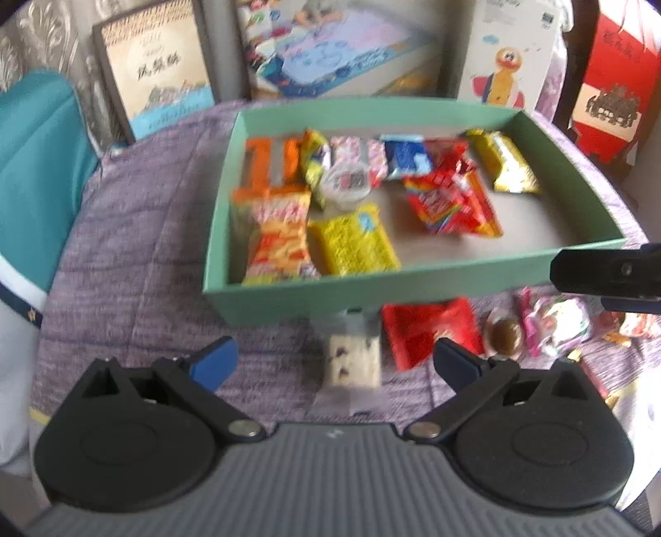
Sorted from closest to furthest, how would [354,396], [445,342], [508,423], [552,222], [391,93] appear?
[508,423], [445,342], [354,396], [552,222], [391,93]

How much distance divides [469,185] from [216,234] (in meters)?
0.232

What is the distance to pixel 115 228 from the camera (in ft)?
0.956

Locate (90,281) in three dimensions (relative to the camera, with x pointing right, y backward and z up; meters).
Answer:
(-0.258, -0.251, -0.018)

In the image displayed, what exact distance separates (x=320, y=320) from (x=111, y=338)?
19.0 centimetres

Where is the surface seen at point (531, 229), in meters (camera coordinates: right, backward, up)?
(0.210, -0.274, 0.038)

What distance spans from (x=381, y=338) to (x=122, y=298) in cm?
23.6

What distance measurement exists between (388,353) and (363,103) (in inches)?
10.85

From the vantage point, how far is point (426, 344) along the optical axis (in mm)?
199

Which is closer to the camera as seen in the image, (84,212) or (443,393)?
(443,393)

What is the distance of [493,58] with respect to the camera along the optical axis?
1.053ft

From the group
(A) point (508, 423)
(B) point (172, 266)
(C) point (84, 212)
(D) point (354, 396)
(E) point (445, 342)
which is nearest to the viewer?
(A) point (508, 423)

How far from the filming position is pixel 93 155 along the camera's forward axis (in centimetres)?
36.9

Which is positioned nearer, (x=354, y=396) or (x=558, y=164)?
(x=354, y=396)

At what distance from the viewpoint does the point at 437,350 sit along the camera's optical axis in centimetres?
12.5

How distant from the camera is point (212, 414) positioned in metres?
0.063

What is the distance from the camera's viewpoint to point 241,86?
16.66 inches

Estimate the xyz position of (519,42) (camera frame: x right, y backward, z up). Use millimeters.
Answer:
(265, -287, 315)

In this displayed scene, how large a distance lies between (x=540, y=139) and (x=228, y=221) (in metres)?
0.384

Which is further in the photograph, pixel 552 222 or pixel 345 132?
pixel 345 132

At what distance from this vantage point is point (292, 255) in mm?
211

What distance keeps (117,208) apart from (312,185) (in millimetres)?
257

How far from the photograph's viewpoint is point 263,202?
23.5cm
